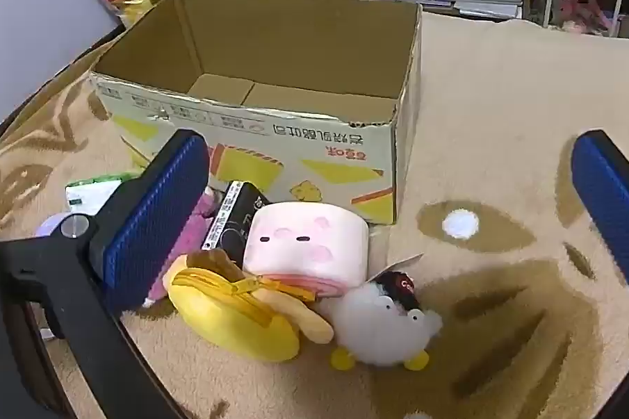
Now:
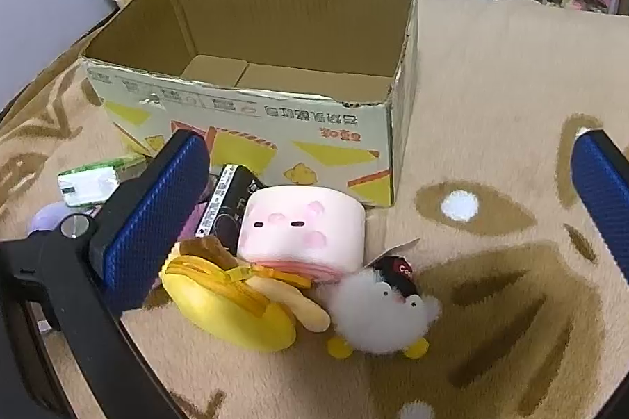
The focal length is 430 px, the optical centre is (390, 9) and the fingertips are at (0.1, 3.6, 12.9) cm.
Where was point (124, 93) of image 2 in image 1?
[133, 109]
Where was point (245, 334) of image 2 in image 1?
[250, 344]
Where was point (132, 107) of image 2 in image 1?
[140, 122]
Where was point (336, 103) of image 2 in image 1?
[342, 123]
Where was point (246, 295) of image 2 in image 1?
[252, 305]
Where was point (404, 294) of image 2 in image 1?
[406, 308]
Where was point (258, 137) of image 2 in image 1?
[264, 154]
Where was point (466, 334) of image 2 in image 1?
[467, 347]
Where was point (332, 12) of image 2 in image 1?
[338, 33]
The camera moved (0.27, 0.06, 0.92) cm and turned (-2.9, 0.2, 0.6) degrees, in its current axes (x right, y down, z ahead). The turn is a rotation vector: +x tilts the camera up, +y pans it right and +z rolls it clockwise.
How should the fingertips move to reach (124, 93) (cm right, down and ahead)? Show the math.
In image 1: (133, 109)
Lens distortion: too large to triangulate
Depth by eye ≈ 27.3 cm
Right of the camera ≈ -20.0 cm
Down from the camera ≈ 6.3 cm
From the fingertips = (right, down, depth) - fingertips = (-20.0, 6.3, 27.3) - (0.1, 3.6, 12.9) = (-20.1, 2.7, 14.4) cm
Between the fingers? no
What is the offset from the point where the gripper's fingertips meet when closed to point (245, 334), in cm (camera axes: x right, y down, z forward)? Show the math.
In image 1: (250, 344)
Lens distortion: too large to triangulate
Depth by eye ≈ 17.4 cm
Right of the camera ≈ -7.9 cm
Down from the camera ≈ 17.7 cm
From the fingertips = (right, down, depth) - fingertips = (-7.9, 17.7, 17.4) - (0.1, 3.6, 12.9) = (-8.0, 14.1, 4.5) cm
Between the fingers? no
